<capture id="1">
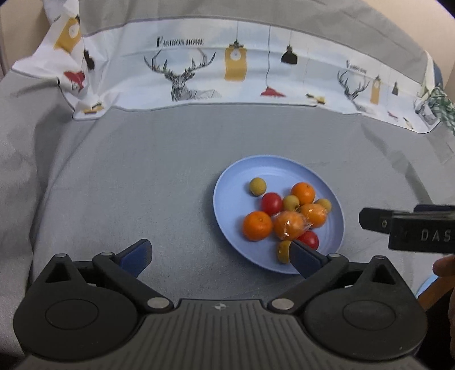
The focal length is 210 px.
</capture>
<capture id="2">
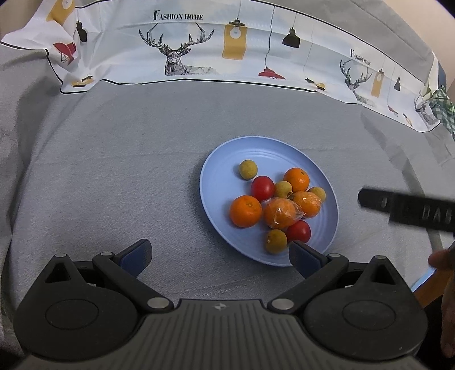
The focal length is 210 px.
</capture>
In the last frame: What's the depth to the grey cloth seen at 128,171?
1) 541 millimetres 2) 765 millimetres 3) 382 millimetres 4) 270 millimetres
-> 4
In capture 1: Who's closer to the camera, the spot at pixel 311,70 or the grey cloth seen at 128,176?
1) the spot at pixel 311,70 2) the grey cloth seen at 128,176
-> 2
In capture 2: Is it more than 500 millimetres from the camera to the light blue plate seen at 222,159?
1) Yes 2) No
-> 2
